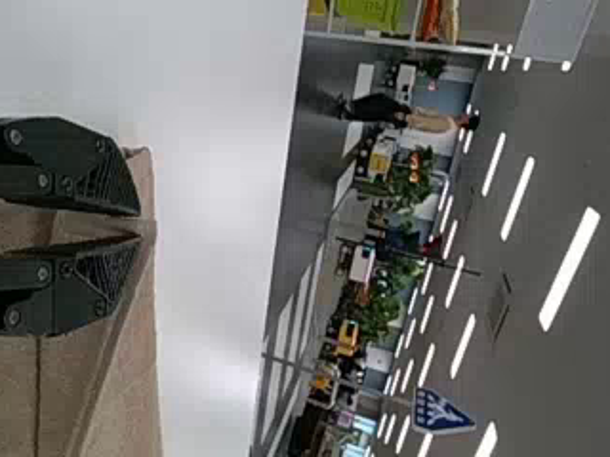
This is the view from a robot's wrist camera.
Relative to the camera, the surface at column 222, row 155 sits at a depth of 1.5 ft.
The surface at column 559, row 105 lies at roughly 17.9 ft from the camera.
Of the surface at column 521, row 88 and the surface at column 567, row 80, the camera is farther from the surface at column 521, row 88.
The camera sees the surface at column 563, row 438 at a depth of 11.2 ft.
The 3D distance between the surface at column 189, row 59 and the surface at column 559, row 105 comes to 20.6 ft.
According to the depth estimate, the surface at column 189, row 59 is 1.2 ft from the camera.
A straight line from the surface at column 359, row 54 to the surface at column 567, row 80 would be 8.9 ft long.
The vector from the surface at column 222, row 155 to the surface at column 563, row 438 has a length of 13.3 ft.
